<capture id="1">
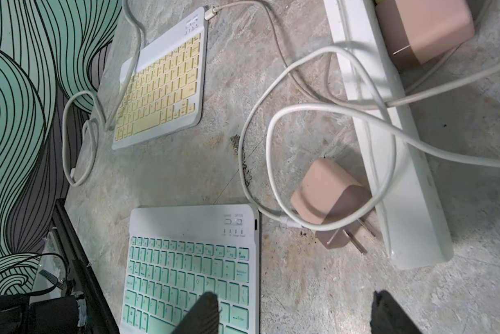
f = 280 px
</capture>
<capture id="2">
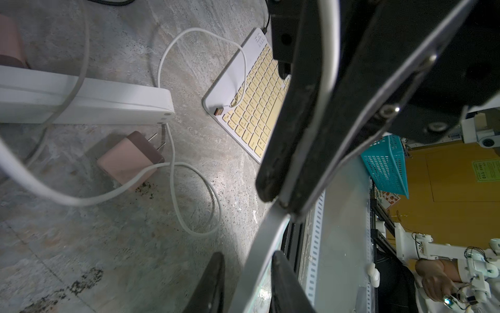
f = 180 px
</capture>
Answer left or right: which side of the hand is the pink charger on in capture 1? right
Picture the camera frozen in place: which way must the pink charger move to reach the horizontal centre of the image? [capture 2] right
